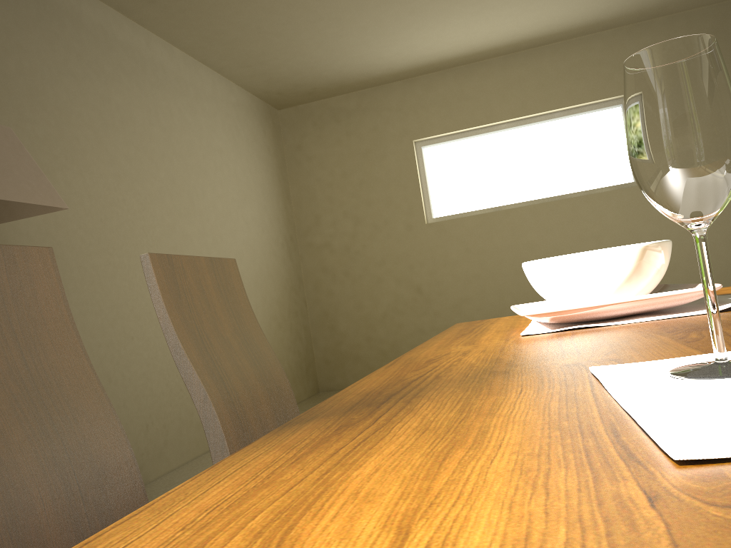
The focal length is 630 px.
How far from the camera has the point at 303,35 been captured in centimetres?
495

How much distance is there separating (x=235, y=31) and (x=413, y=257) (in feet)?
8.88

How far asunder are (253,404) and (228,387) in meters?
0.08

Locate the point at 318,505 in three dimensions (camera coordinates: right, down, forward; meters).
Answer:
(-0.02, 0.11, 0.29)

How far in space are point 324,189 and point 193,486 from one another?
6.28 m

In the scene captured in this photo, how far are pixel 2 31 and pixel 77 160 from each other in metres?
0.72

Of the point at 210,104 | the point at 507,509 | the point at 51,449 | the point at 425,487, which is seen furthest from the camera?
the point at 210,104

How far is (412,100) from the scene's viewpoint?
6.30m

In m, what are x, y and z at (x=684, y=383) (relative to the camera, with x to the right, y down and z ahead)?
(0.21, 0.07, 0.42)

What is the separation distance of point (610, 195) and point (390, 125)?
7.25 ft

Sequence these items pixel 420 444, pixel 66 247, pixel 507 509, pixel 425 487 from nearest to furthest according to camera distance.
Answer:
pixel 507 509 < pixel 425 487 < pixel 420 444 < pixel 66 247

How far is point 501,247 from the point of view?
19.9 ft

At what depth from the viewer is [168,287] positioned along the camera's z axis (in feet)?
3.67

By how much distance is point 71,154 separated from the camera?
11.6 feet

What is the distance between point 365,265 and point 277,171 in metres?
1.30

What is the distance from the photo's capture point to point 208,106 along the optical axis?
17.0 feet

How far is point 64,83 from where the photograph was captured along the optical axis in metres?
3.56

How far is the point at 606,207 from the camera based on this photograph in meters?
5.81

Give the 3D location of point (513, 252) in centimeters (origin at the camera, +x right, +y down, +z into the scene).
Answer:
(141, -20, 604)

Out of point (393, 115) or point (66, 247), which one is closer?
point (66, 247)

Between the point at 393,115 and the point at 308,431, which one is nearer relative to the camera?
the point at 308,431

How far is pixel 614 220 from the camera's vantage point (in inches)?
228
